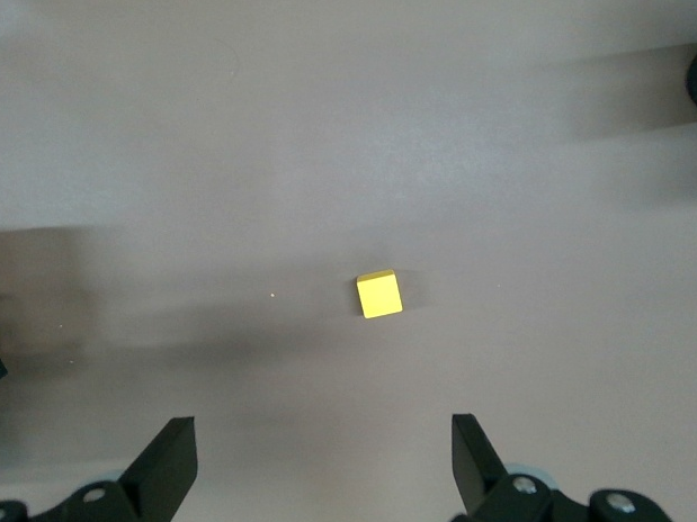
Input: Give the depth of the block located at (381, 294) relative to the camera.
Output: Approx. 21.7 inches
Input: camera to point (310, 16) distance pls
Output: Approx. 21.9 inches
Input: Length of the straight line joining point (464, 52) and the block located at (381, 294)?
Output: Approx. 12.8 inches
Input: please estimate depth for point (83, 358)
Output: Approx. 24.9 inches
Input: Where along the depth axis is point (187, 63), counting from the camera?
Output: Approx. 22.5 inches
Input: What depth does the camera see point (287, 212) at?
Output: Approx. 23.3 inches
